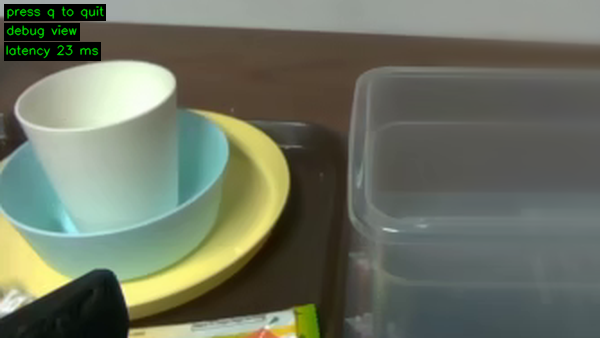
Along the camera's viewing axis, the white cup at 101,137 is 29.7 cm out.
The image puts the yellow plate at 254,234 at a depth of 33.8 cm.
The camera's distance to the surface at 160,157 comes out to 31.7 cm.
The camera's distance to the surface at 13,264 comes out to 33.9 cm.
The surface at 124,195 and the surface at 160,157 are 2.6 cm apart.
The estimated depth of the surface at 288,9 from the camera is 60.3 cm.
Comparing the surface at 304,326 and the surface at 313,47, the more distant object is the surface at 313,47.
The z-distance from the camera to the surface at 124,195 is 32.1 cm.
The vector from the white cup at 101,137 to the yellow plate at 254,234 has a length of 9.6 cm.
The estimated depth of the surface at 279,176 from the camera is 37.5 cm.
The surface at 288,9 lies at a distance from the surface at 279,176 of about 28.4 cm.
